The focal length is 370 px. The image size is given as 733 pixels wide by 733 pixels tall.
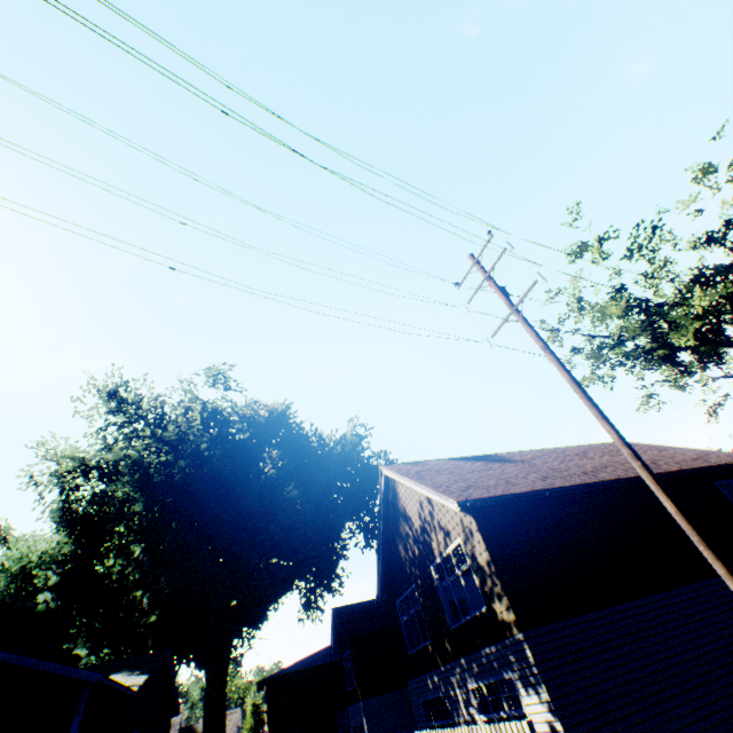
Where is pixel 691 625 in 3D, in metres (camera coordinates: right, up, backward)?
(9.21, -7.36, -10.40)

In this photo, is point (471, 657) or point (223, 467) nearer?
point (471, 657)

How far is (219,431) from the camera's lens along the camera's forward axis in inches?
1216

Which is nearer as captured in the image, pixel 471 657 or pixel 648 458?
pixel 471 657

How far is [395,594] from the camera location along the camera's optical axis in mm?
17406

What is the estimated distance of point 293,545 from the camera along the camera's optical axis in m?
31.9

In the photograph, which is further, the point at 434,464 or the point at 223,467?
the point at 223,467

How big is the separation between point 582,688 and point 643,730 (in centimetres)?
143

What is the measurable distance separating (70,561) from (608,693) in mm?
28073

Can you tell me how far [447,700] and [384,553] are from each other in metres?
6.23

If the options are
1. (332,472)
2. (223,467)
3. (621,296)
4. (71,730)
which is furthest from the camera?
(332,472)

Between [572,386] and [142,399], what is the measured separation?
98.9ft

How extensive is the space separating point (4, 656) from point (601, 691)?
1642 centimetres

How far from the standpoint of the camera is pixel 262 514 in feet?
97.4

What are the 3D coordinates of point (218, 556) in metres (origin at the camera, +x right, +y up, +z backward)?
(-11.41, -14.59, -28.20)

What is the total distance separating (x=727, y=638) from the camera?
1036cm

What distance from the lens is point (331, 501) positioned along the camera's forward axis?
32938mm

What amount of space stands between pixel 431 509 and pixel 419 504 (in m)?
0.99

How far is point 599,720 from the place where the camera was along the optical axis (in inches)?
331

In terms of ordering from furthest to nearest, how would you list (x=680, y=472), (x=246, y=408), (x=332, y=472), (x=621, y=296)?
(x=246, y=408)
(x=332, y=472)
(x=621, y=296)
(x=680, y=472)

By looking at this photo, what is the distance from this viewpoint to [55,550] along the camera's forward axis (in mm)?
25062

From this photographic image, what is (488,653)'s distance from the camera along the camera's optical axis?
34.9 feet

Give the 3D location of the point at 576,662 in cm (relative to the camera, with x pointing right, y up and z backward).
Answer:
(524, -738, -914)
